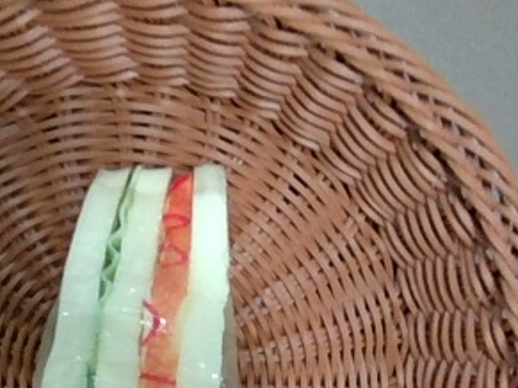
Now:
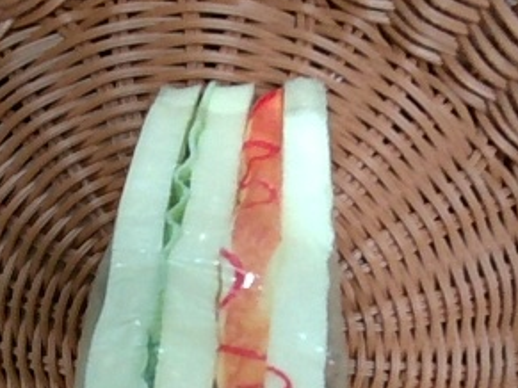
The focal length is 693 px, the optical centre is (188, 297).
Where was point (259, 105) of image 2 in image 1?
[175, 185]
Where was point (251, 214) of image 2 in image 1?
[166, 273]
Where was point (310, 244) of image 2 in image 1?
[210, 296]
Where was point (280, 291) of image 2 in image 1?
[186, 332]
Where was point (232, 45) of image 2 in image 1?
[155, 135]
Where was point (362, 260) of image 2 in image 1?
[261, 304]
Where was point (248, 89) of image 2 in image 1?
[167, 172]
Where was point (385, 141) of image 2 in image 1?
[277, 210]
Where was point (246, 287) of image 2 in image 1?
[160, 330]
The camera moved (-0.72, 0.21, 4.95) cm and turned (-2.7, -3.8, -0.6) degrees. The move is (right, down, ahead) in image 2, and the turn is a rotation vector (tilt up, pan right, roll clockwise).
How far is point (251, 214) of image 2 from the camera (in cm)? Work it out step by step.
Match in image 1: (166, 273)
Lens distortion: small
Without the rotation = (166, 273) rotated by (2.7, 3.8, 0.6) degrees = (212, 240)
Parallax in x = 212 - 251 = -39 px
Pixels from centre = 212 - 188 = 24 px
Depth = (focal length * move right - pixels from centre * move ahead) / parallax = (693 * (-0.72) - 24 * 4.95) / (-39) = (-498.96 - 118.8) / (-39) = -617.76 / (-39) = 15.8 cm
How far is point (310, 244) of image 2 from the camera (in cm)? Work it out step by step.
Match in image 1: (210, 296)
Lens distortion: small
Without the rotation = (210, 296) rotated by (2.7, 3.8, 0.6) degrees = (256, 264)
Parallax in x = 256 - 310 = -54 px
Pixels from centre = 256 - 188 = 68 px
Depth = (focal length * move right - pixels from centre * move ahead) / parallax = (693 * (-0.72) - 68 * 4.95) / (-54) = (-498.96 - 336.6) / (-54) = -835.56 / (-54) = 15.5 cm
